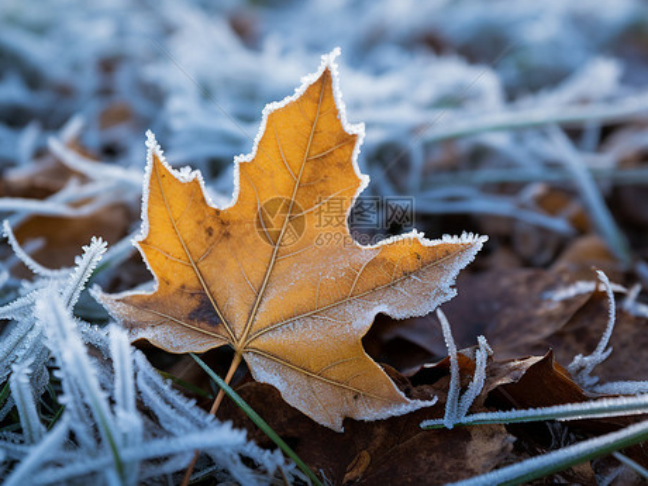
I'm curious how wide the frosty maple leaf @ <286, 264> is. 80 mm.
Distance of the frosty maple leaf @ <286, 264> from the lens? 188 mm.
